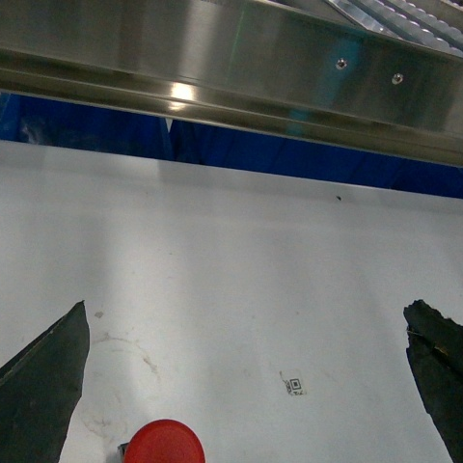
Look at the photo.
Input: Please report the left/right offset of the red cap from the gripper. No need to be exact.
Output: 1 inch to the left
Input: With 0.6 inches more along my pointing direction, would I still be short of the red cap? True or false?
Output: true
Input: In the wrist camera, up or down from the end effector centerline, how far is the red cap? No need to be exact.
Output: 4 inches down
